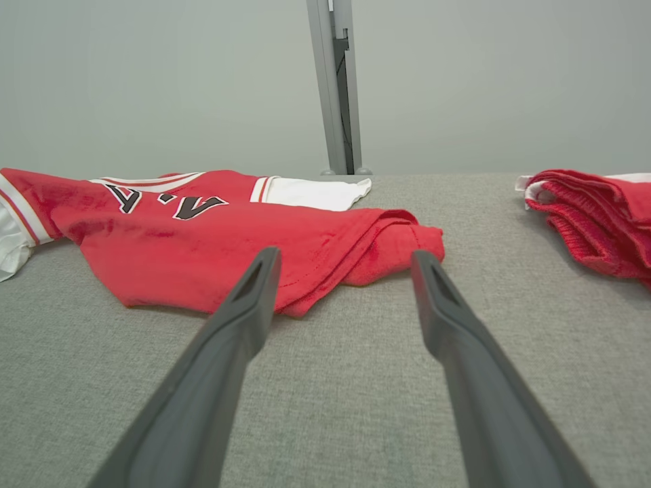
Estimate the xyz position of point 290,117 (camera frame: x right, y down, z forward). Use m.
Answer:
(-0.070, -0.254, 0.667)

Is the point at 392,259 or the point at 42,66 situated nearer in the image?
the point at 392,259

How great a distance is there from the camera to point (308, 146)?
27.34 inches

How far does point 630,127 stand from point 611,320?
1.883ft

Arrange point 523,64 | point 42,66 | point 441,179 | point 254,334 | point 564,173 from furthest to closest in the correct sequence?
1. point 42,66
2. point 523,64
3. point 441,179
4. point 564,173
5. point 254,334

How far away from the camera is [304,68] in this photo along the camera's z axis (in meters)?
0.61

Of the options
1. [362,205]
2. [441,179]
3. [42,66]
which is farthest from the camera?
[42,66]

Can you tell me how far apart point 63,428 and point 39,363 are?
60 mm

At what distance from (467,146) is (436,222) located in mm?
425

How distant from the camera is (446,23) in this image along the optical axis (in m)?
0.52

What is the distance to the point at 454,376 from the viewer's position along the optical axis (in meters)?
0.07

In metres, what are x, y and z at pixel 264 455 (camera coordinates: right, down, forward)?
(-0.028, 0.097, 0.153)

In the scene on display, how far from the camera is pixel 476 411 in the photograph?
2.44 inches

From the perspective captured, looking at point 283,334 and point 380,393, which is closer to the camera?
point 380,393

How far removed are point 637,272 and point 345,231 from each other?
0.19 meters

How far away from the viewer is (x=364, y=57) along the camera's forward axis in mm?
582

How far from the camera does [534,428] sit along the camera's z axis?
0.06m

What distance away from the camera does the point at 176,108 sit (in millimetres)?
707

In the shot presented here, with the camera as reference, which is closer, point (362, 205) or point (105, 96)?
point (362, 205)

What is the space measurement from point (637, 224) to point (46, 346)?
1.237 ft

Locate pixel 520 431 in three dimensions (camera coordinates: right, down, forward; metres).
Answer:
(0.034, 0.033, 0.056)

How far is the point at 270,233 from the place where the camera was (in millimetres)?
238

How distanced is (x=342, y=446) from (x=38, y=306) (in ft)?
0.84
